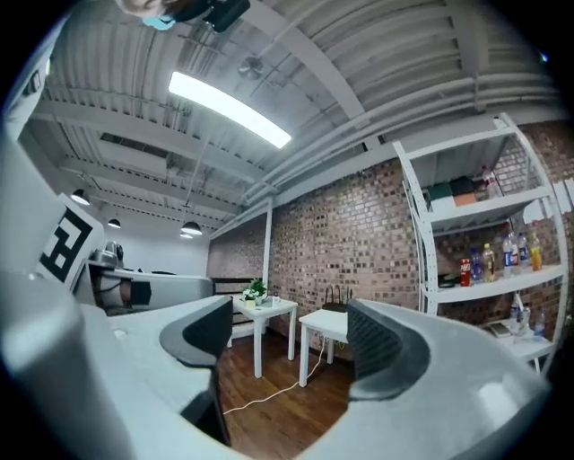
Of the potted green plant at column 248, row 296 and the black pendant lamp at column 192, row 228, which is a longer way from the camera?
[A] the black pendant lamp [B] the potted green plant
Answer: [A] the black pendant lamp
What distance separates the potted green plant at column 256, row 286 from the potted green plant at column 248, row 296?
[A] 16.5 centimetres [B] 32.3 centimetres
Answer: [A] 16.5 centimetres
